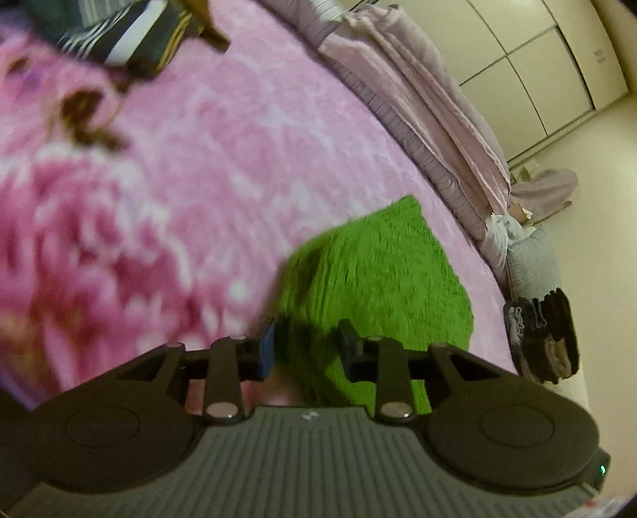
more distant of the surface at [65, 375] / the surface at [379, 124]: the surface at [379, 124]
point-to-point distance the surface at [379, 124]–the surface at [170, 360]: 73 cm
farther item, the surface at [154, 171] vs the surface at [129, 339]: the surface at [154, 171]
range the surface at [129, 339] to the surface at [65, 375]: 4 cm
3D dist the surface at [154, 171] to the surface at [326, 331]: 15 cm
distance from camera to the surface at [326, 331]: 16 cm
